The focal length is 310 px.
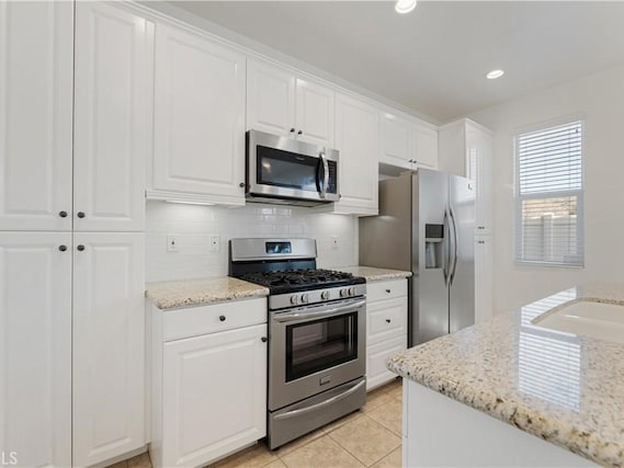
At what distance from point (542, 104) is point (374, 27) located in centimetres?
212

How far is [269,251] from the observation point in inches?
94.2

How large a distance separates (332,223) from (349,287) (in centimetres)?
96

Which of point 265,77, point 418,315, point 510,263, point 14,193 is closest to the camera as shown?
point 14,193

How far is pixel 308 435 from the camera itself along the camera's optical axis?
1893 mm

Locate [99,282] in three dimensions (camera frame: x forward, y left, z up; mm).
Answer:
(1511, 1061, -241)

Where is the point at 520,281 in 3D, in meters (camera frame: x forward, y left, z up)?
(3.30, -2.22, -0.50)

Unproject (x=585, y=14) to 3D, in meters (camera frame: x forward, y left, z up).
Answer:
(2.10, -1.84, 1.48)

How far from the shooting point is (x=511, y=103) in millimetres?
3376

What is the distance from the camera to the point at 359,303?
2136 millimetres

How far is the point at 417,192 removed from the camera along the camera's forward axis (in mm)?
2587

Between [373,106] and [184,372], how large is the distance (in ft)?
8.24

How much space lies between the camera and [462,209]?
2.93 metres

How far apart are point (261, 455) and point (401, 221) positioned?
6.48 feet

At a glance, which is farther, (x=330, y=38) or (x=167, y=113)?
(x=330, y=38)

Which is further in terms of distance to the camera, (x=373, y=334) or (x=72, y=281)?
(x=373, y=334)

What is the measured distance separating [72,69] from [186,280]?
1288mm

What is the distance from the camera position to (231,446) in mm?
1628

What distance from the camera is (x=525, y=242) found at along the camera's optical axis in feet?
10.8

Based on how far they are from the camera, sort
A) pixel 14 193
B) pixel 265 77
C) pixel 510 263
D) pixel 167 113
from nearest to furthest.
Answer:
pixel 14 193, pixel 167 113, pixel 265 77, pixel 510 263

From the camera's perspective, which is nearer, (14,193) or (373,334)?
(14,193)

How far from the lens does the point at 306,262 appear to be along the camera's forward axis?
2630 mm

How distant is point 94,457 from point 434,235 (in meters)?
2.70
